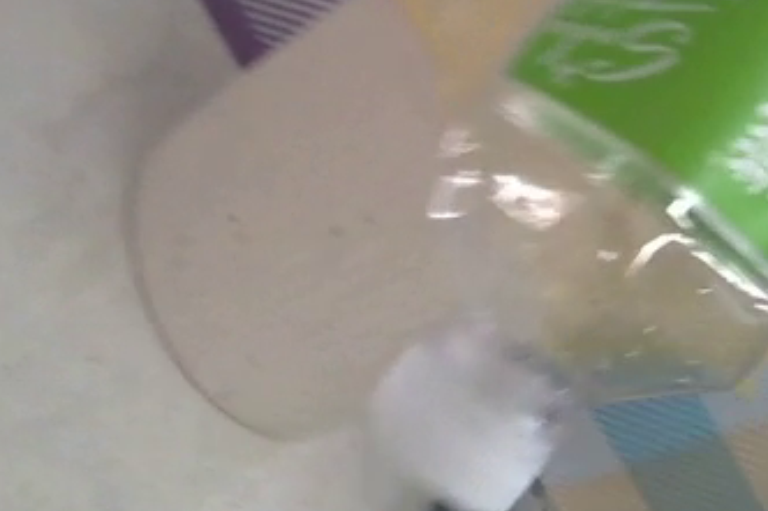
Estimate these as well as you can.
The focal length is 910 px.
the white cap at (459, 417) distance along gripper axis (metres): 0.05
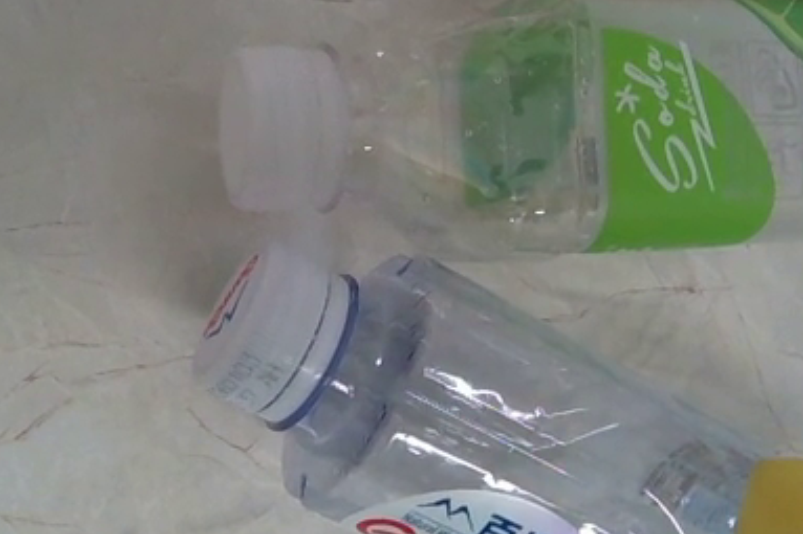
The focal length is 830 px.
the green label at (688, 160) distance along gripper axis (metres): 0.08
